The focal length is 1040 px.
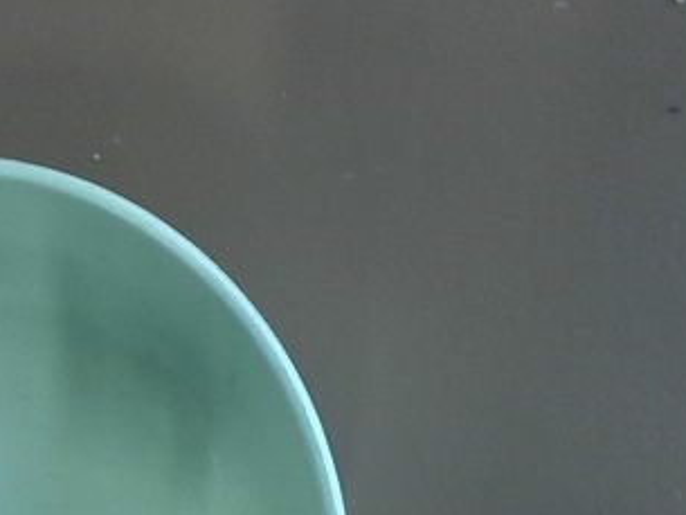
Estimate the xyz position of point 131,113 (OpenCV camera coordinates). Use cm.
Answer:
(-4.6, -3.1, 22.2)

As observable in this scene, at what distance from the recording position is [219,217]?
22.1cm

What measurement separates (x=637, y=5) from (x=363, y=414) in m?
0.10

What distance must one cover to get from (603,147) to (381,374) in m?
0.07

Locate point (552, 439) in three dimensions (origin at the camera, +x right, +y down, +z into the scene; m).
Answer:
(0.042, 0.037, 0.215)

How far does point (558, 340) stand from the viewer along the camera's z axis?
0.706 feet

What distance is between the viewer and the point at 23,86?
22.4 centimetres

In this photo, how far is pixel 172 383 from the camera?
0.708 ft

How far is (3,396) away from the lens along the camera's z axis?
218mm

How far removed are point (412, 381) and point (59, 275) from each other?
0.246 ft

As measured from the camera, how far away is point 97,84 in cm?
22.3

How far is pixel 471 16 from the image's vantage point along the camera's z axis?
21.7 centimetres

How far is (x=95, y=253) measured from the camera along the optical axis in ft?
0.66

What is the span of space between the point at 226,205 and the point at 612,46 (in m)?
0.09

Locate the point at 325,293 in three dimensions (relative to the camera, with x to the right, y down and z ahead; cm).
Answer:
(-0.4, 0.7, 21.9)

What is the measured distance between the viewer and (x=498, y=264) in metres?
0.22

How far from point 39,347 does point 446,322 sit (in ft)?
0.28
